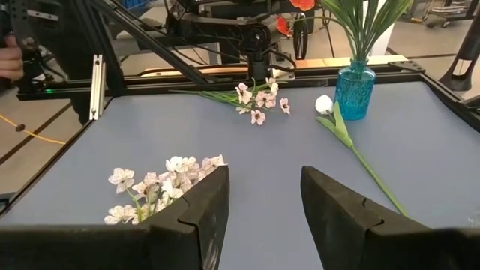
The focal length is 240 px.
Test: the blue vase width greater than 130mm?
nope

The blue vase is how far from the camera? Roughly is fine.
424mm

